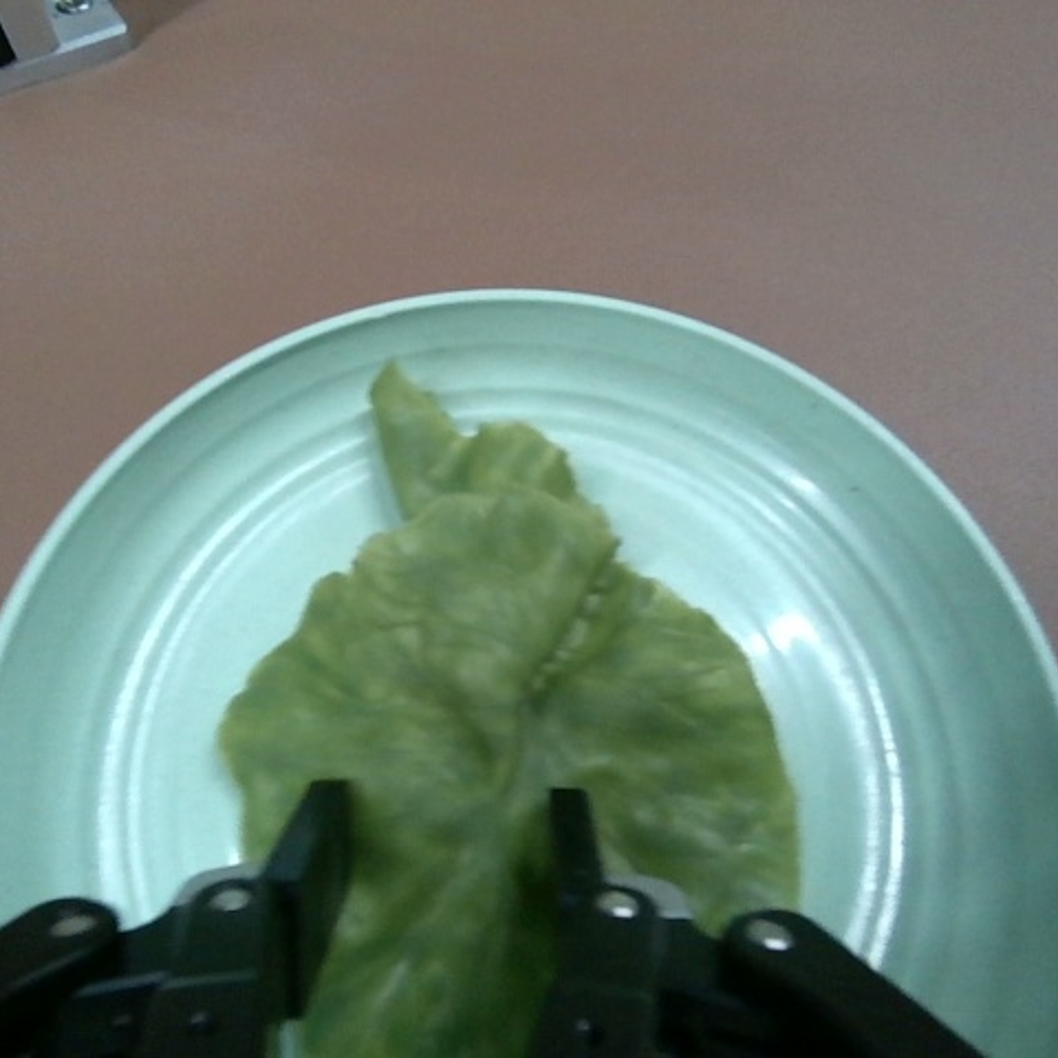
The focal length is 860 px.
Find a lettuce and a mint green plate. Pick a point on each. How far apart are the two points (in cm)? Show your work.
Lettuce: pixel (488, 662), depth ≈ 16.0 cm
Mint green plate: pixel (748, 486), depth ≈ 19.0 cm
Gap across the image ≈ 6.7 cm
Depth gap = 19.0 − 16.0 = 3.0 cm
Distance = √(gap across the image² + depth gap²) = √(6.7² + 3.0²) = 7.3 cm
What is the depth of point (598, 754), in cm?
16.1
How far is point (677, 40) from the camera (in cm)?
28.6
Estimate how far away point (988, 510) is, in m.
0.204
